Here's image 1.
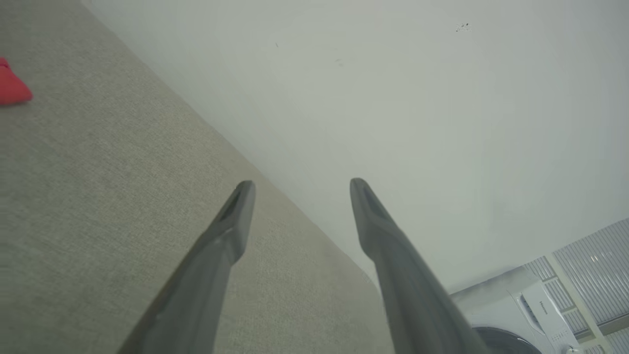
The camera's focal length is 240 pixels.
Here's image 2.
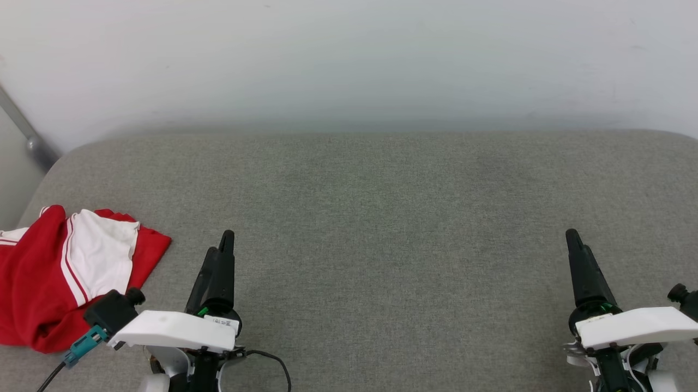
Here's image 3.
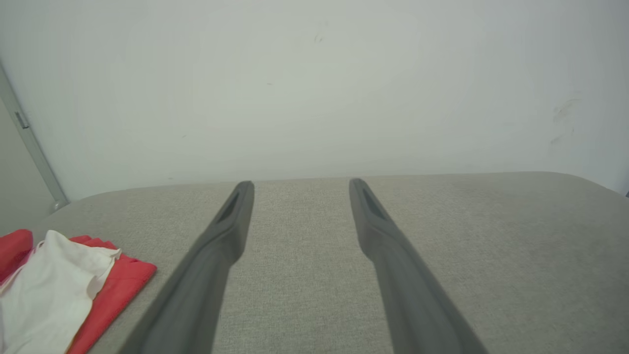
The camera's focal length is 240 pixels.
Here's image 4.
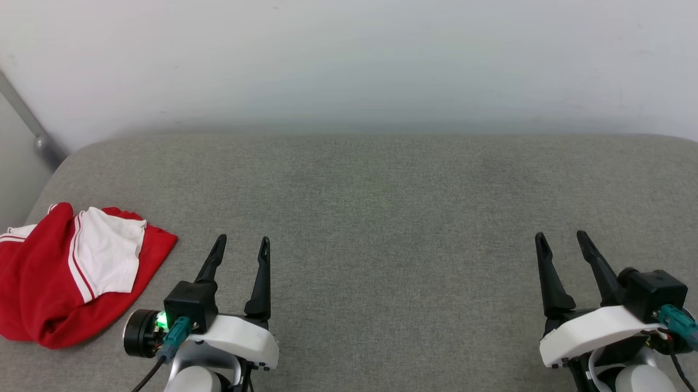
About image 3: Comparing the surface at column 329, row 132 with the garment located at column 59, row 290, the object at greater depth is the surface at column 329, row 132.
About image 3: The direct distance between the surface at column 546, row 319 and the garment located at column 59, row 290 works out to 460 millimetres.
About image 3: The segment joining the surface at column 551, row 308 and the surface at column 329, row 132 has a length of 480 millimetres.
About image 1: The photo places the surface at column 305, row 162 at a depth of 659 millimetres.
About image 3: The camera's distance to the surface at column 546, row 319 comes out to 216 millimetres.
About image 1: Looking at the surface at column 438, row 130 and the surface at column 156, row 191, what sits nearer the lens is the surface at column 156, row 191.
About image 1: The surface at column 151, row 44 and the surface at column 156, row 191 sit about 397 millimetres from each other.
